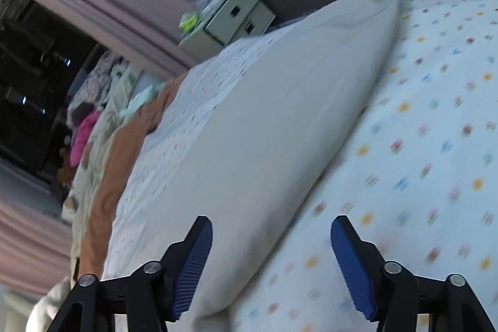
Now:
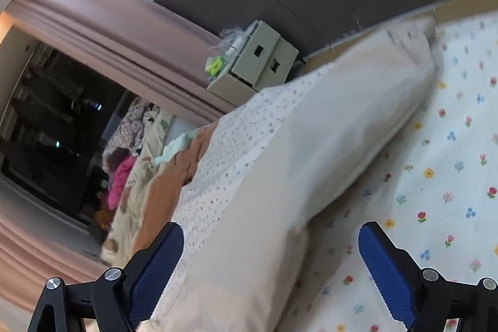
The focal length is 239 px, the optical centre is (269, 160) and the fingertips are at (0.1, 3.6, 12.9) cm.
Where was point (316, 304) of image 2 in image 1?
[284, 237]
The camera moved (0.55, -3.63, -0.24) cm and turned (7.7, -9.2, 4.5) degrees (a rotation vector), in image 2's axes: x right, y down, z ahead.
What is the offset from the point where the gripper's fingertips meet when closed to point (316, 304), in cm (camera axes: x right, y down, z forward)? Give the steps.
Match in image 1: (284, 237)
Lens distortion: too large to triangulate
Depth ≈ 16.2 cm
Right of the camera ≈ 3.7 cm
Down from the camera ≈ 11.4 cm
Offset = (right, down, depth) - fingertips = (3.7, 11.4, 16.2) - (0.1, 3.6, 12.9) = (3.6, 7.8, 3.3) cm
If I closed now, would that point be between the fingertips? no
